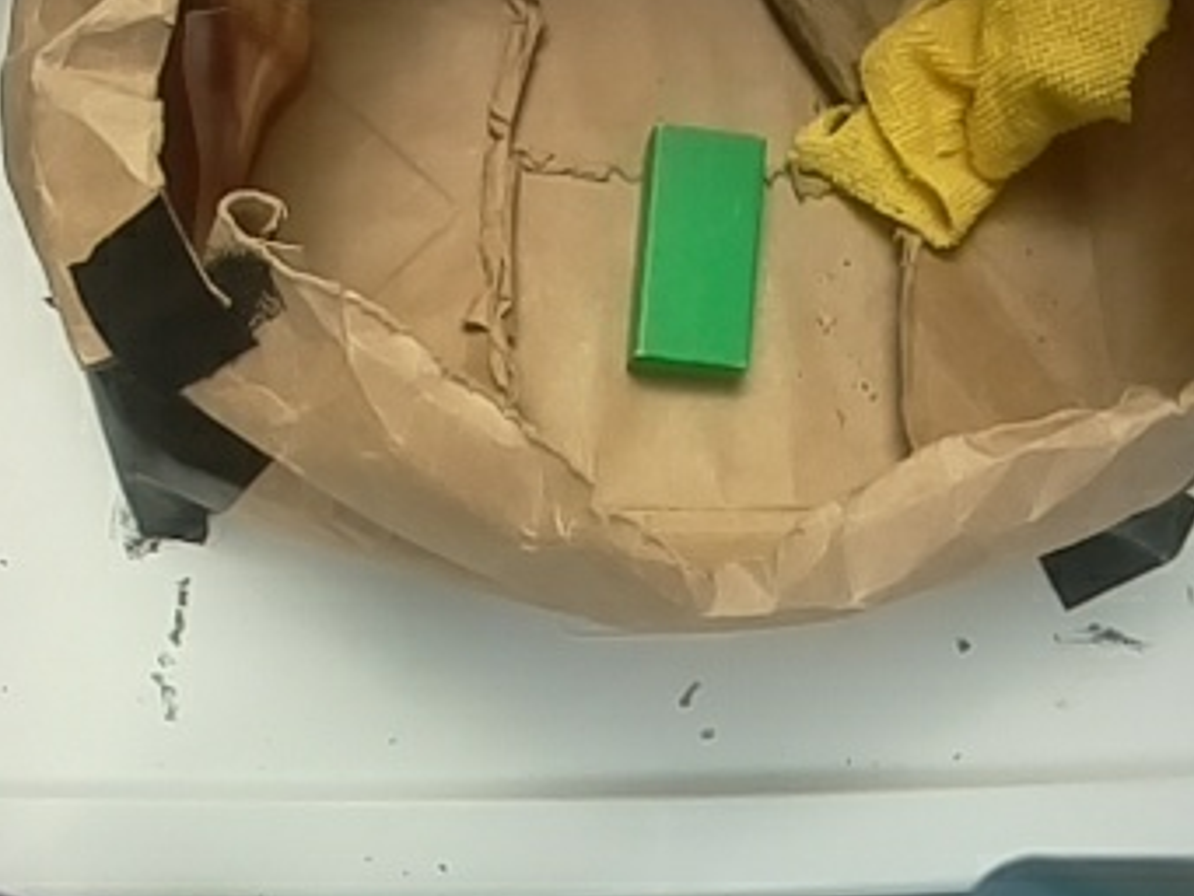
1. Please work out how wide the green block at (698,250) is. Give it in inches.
1.2 in
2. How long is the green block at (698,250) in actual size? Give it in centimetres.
6.2 cm
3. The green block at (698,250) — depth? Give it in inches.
11.1 in
